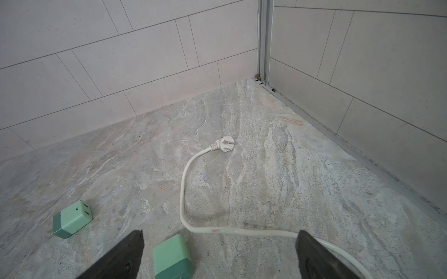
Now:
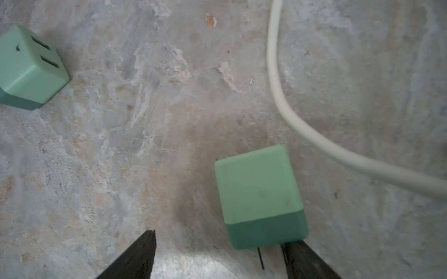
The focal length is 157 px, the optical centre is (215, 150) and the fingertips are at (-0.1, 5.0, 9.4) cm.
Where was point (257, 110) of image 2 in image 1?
[176, 220]
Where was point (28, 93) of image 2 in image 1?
[70, 228]
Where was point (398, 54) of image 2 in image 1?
[224, 193]
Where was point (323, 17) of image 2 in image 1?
[200, 183]
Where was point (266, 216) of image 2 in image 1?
[169, 264]
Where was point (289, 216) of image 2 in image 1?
[179, 262]
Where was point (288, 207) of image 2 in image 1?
[179, 258]
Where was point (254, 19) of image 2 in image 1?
[177, 186]
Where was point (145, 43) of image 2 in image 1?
[133, 199]
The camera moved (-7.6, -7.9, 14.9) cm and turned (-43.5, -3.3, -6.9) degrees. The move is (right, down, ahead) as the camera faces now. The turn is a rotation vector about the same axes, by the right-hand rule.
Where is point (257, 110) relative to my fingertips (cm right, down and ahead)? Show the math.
Match in image 1: (176, 220)
Lens distortion: small
Corrected for the turn = (176, 220) rotated by (43.5, 3.3, 6.9) degrees = (186, 90)
Shift in x = 186 − 257 = -71 px
Pixels from centre = 186 − 215 = -29 px
Depth = (focal length × move right − pixels from centre × move ahead) / shift = (157 × (-7.6) − (-29) × 14.9) / (-71) = (-1193.2 − (-432.1)) / (-71) = -761.1 / (-71) = 10.7 cm
Right of the camera ≈ 2.8 cm
Down from the camera ≈ -2.5 cm
From the fingertips = (right, down, depth) − fingertips = (2.8, -2.5, 10.7) − (-0.1, 5.0, 9.4) = (2.9, -7.5, 1.3) cm
Is that point where the fingertips would close? no
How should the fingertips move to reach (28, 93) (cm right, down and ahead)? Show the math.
Match in image 1: (70, 228)
Lens distortion: small, but non-square pixels can throw off triangulation
Estimated depth ≈ 12.2 cm
Right of the camera ≈ -14.5 cm
Down from the camera ≈ -4.2 cm
From the fingertips = (right, down, depth) − fingertips = (-14.5, -4.2, 12.2) − (-0.1, 5.0, 9.4) = (-14.4, -9.2, 2.8) cm
Is that point where the fingertips would close? no
